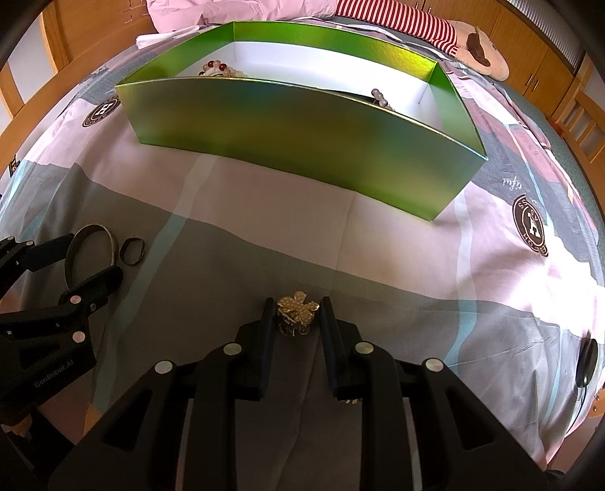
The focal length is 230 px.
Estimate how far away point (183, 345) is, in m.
0.11
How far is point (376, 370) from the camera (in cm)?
6.5
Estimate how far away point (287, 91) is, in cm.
10.4
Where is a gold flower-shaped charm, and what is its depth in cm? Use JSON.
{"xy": [299, 314], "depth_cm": 11.4}
